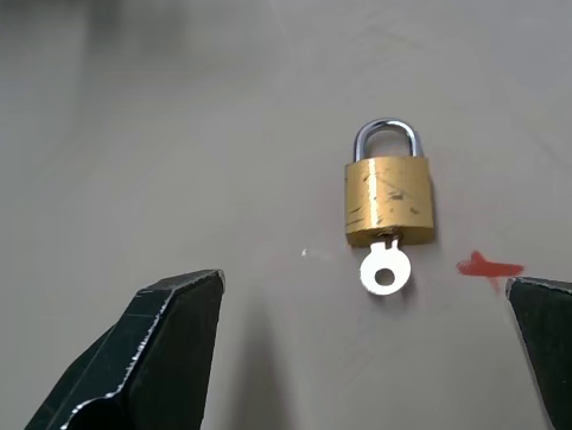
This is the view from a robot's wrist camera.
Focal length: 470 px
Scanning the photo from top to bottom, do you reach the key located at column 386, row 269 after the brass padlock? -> yes
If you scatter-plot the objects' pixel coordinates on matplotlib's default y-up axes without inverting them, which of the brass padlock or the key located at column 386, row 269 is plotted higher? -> the key
